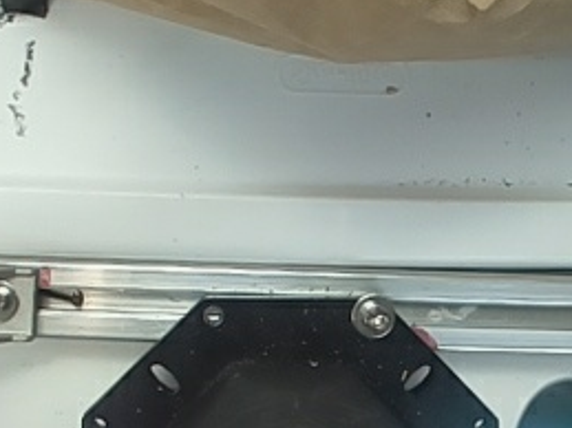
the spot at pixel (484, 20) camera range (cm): 15.6
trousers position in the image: Trousers not visible
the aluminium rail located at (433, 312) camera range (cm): 29.3
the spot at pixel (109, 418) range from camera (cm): 27.7
